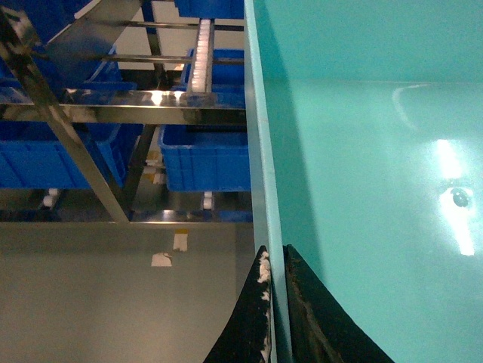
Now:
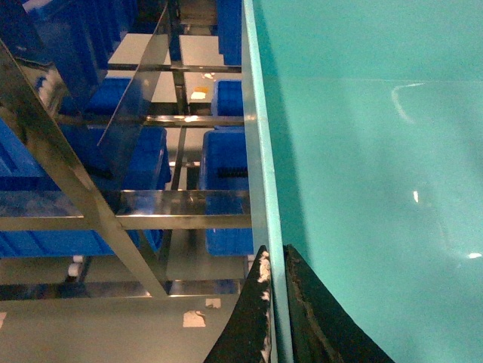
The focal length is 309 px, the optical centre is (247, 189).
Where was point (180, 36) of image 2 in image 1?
[154, 2]
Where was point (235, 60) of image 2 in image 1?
[188, 12]
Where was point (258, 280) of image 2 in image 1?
on the gripper
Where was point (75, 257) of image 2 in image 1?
[50, 190]
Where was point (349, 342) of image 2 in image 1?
on the gripper
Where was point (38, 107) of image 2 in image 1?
out of view
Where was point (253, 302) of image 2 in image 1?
on the gripper
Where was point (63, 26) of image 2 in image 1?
out of view
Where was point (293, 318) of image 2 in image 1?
on the gripper
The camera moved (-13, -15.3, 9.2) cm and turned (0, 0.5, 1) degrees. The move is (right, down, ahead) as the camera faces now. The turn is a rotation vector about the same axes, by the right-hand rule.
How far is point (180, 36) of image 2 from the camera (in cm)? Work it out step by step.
In image 1: (154, 2)
Lens distortion: small
Without the rotation = (154, 2) rotated by (0, -0.5, -1) degrees = (148, 3)
Parallax in y = 3 - 36 = -33 px
Pixels from centre = 3 - 189 = -186 px
Depth = (focal length · move down - pixels from centre · move ahead) / parallax = (309 · (-15.3) - (-186) · 9.2) / (-33) = (-4727.7 - (-1711.2)) / (-33) = -3016.5 / (-33) = 91.4 cm
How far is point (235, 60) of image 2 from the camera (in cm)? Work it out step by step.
In image 1: (188, 12)
Lens distortion: small
Without the rotation = (188, 12) rotated by (0, -0.5, -1) degrees = (182, 13)
Parallax in x = 182 - 235 = -53 px
Pixels from centre = 182 - 247 = -65 px
Depth = (focal length · move right - pixels from centre · move ahead) / parallax = (309 · (-13) - (-65) · 9.2) / (-53) = (-4017 - (-598)) / (-53) = -3419 / (-53) = 64.5 cm
